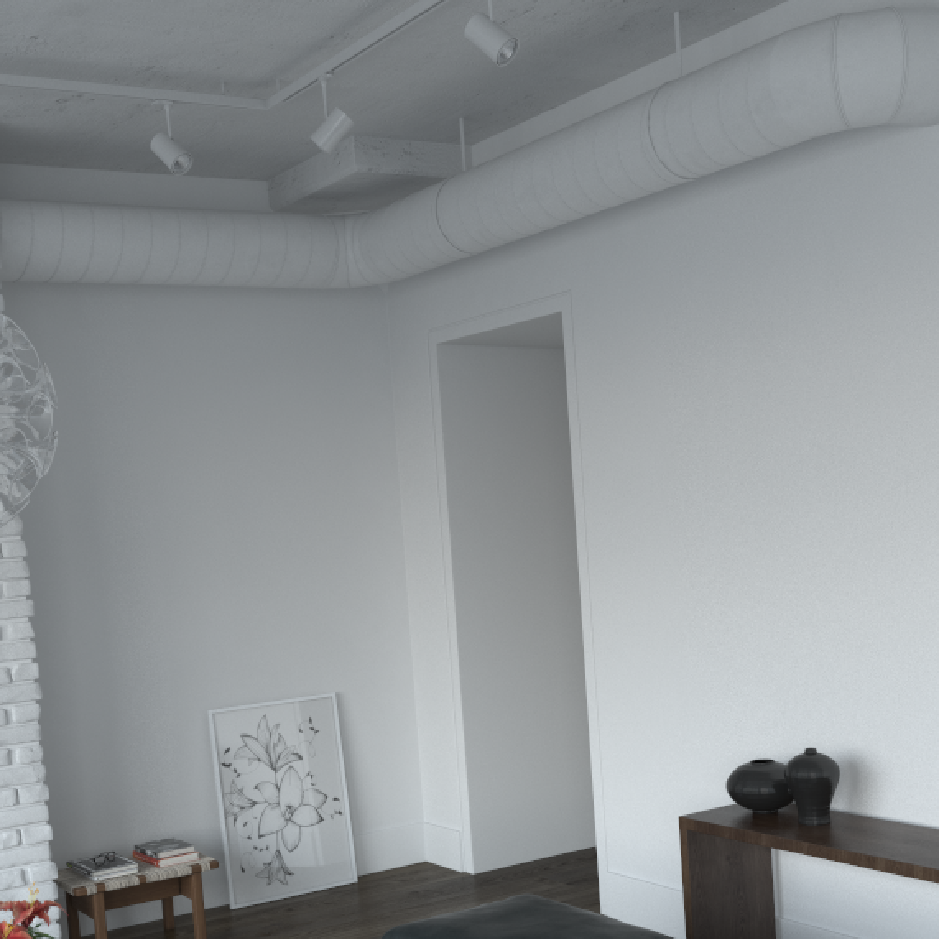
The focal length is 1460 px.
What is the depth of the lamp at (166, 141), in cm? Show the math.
Opposite edges: (164, 102), (191, 168)
Physical size: about 24.3 cm
Apparent size = sqrt((191 - 164)^2 + (168 - 102)^2) = 71 px
Depth = focal length * physical size / apparent size = 1460 * 24.3 / 71 = 499.7 cm
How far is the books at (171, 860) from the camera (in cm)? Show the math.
Opposite edges: (136, 860), (200, 857)
Physical size: about 26.3 cm
Apparent size = sqrt((200 - 136)^2 + (860 - 857)^2) = 64 px
Depth = focal length * physical size / apparent size = 1460 * 26.3 / 64 = 600.0 cm
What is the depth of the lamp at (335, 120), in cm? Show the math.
Opposite edges: (326, 74), (315, 145)
Physical size: about 23.6 cm
Apparent size = sqrt((326 - 315)^2 + (145 - 74)^2) = 72 px
Depth = focal length * physical size / apparent size = 1460 * 23.6 / 72 = 478.6 cm
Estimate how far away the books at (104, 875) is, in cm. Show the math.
Opposite edges: (80, 877), (137, 870)
Physical size: about 23.3 cm
Apparent size = sqrt((137 - 80)^2 + (877 - 870)^2) = 57 px
Depth = focal length * physical size / apparent size = 1460 * 23.3 / 57 = 596.8 cm
